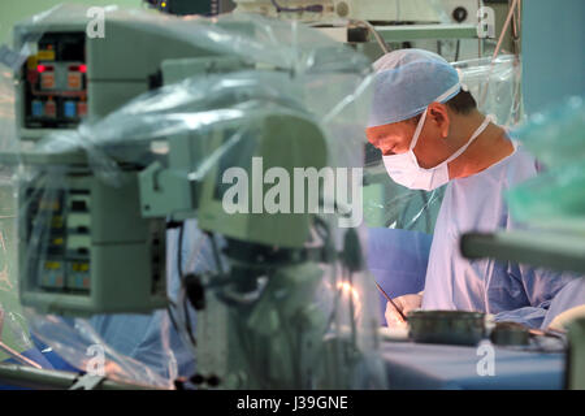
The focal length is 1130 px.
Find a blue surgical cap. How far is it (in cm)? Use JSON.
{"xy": [410, 85], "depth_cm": 225.5}
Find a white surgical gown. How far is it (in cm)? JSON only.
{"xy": [486, 273], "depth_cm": 231.7}
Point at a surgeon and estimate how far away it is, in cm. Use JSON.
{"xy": [473, 190], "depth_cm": 239.6}
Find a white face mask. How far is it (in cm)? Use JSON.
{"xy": [417, 173], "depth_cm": 241.2}
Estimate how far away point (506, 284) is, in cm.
230.9
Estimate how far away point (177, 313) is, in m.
1.591
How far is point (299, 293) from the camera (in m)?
1.530
